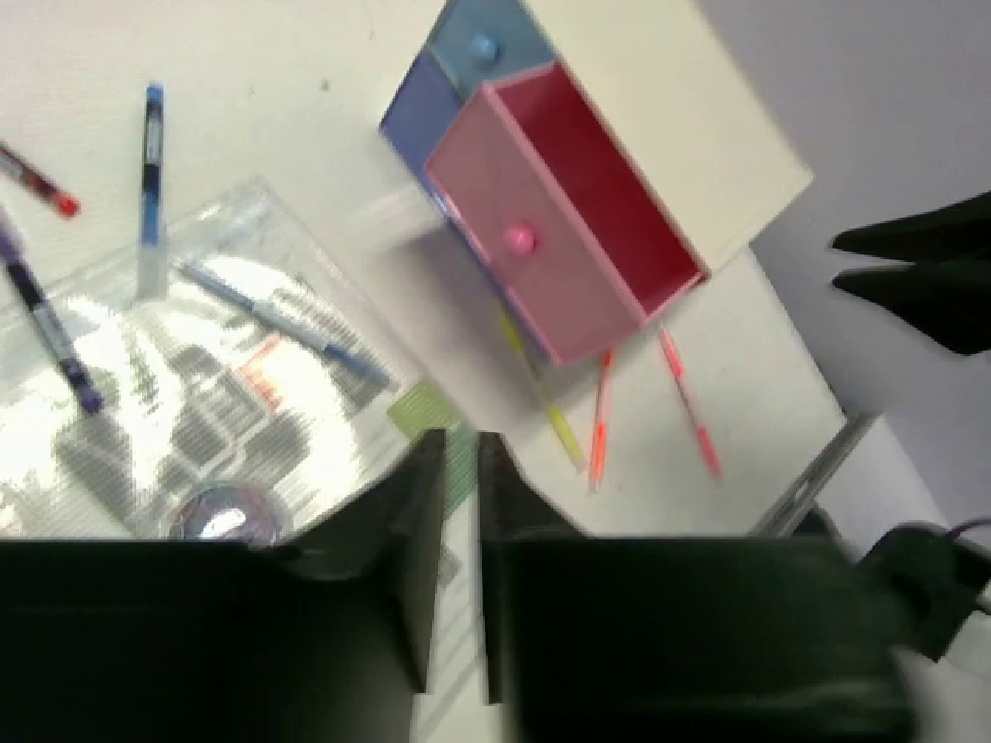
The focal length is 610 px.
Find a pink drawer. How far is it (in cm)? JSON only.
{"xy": [548, 202], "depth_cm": 31.3}
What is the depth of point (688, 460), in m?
0.520
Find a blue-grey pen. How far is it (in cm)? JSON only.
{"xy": [202, 277], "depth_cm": 36.1}
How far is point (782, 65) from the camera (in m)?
0.609
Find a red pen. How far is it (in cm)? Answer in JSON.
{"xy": [25, 171], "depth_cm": 32.8}
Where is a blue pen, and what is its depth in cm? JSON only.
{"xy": [152, 262], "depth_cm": 34.9}
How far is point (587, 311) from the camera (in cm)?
33.5
